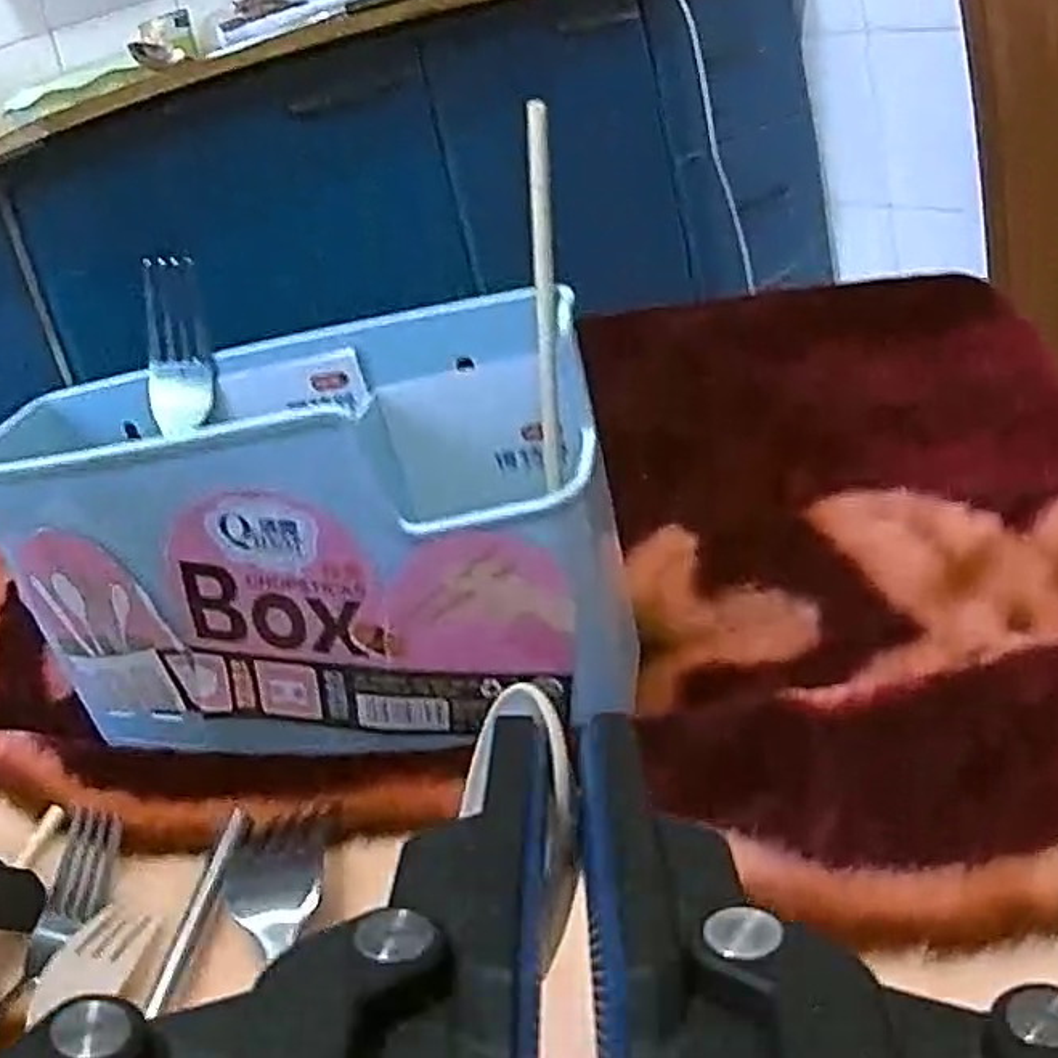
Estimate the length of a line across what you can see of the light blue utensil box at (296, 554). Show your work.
Real span: about 12.7 cm
Edge pixels: (255, 343), (336, 753)
Span in the image = sqrt((336 - 255)^2 + (753 - 343)^2) = 418 px
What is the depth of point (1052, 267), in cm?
128.6
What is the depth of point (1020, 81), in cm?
117.0
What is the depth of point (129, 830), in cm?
26.2
